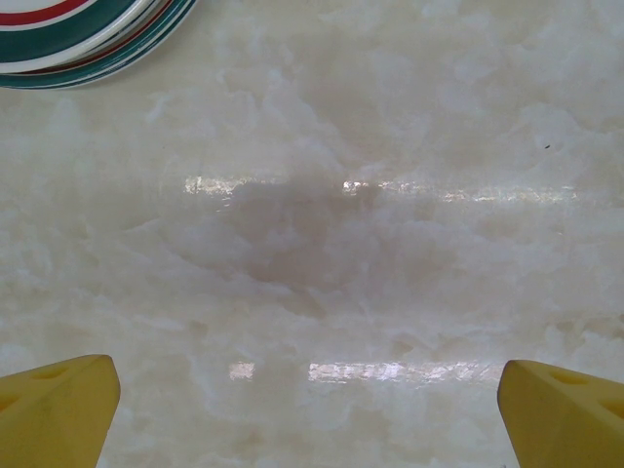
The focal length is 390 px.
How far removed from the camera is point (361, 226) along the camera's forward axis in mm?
212

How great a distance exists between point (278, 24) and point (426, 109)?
8.6 centimetres

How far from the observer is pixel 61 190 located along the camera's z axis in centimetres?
20.9

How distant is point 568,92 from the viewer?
195mm

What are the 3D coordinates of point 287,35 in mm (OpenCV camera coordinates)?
(-9, -101, 190)

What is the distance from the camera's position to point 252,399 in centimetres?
23.6

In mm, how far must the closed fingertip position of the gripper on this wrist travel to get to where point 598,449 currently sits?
57

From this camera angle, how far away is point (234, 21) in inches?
7.45

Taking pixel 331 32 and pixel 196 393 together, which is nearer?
pixel 331 32

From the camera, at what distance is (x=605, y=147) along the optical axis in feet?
0.66

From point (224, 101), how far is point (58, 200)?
0.353ft

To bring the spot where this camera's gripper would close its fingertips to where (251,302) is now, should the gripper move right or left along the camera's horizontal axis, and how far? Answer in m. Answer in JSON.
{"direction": "left", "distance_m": 0.032}

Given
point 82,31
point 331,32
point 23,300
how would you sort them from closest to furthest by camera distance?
point 82,31
point 331,32
point 23,300

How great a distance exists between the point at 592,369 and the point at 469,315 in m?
0.09

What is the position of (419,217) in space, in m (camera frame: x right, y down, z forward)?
(0.063, -0.011, 0.210)

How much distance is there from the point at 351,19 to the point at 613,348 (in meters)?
0.24

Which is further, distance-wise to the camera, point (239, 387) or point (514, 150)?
point (239, 387)

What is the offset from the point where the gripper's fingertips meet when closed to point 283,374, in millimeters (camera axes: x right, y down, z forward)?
(-14, 49, 139)

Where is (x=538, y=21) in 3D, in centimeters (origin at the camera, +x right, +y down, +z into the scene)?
(11.5, -10.6, 18.8)

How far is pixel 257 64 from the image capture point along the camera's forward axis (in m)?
0.19

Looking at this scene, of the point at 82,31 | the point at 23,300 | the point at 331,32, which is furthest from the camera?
the point at 23,300

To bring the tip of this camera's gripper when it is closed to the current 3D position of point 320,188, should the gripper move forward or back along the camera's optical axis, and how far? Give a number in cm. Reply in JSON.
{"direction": "forward", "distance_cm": 11.3}

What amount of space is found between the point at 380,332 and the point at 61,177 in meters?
0.20

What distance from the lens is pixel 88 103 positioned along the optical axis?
0.651 feet

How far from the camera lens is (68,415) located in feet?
0.25

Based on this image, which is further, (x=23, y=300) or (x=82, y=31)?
(x=23, y=300)

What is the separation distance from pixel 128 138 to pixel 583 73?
23.8 centimetres
